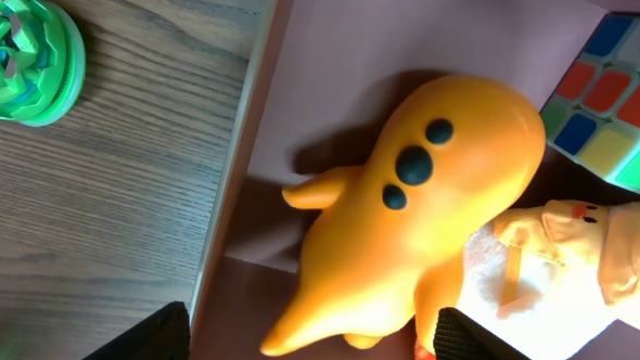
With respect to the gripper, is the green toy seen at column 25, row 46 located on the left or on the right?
Looks like left.

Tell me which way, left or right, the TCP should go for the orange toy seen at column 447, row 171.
Confirmed: right.

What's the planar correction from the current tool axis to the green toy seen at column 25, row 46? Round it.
You'd move 0.10 m to the left and 0.07 m up.

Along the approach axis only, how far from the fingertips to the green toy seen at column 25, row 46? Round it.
Roughly 0.06 m.

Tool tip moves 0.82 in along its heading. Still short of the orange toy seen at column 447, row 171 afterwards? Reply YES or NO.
YES

